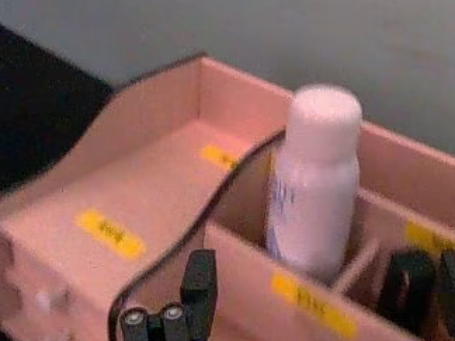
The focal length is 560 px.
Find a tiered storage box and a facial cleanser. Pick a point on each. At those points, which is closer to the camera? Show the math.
Tiered storage box: at (52, 232), depth ~ 31.8 cm
Facial cleanser: at (312, 181), depth ~ 26.6 cm
Compare the depths: 26.6 < 31.8
Closer: facial cleanser
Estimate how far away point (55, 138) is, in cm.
55.1
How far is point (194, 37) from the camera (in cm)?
55.4
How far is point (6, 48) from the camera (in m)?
0.717
